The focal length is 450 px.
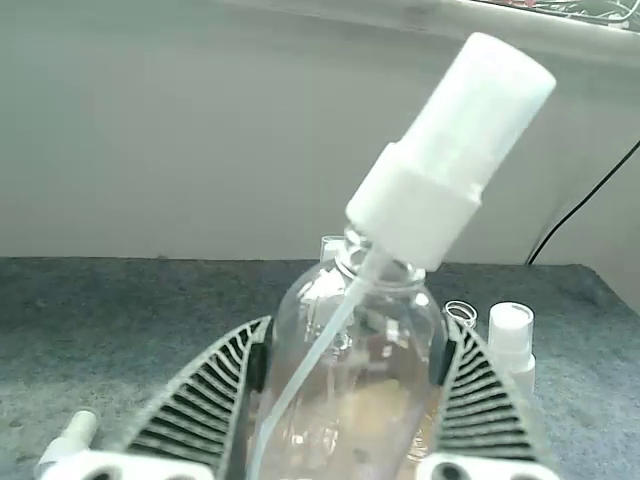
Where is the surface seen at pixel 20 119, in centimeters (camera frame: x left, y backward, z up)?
(25.5, -36.9, 9.9)

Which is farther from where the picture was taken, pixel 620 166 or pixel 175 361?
pixel 620 166

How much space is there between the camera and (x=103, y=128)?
0.385 metres

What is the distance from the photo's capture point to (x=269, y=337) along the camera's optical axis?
11.7 centimetres

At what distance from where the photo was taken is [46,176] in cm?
39.4

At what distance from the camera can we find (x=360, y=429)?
0.110 m

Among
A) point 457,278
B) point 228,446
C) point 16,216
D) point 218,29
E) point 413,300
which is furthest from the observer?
point 457,278

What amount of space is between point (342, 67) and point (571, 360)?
330mm

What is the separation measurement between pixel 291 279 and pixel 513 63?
384mm

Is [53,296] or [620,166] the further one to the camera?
[620,166]

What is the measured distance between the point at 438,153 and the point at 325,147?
0.355m

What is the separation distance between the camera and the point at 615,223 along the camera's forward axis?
1.790 ft

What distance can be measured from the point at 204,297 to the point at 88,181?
145mm

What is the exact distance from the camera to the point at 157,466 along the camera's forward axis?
0.070 meters

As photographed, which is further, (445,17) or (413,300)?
(445,17)

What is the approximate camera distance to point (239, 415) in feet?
0.299

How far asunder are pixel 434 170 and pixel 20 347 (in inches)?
14.09

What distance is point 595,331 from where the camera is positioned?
44.9 centimetres

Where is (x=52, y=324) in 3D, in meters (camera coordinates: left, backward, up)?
(0.217, -0.352, -0.065)

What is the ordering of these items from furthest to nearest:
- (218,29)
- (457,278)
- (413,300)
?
(457,278), (218,29), (413,300)

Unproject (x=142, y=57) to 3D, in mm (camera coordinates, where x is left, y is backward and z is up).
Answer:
(152, -365, 148)

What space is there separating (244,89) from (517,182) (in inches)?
11.87

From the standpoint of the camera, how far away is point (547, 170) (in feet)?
1.605
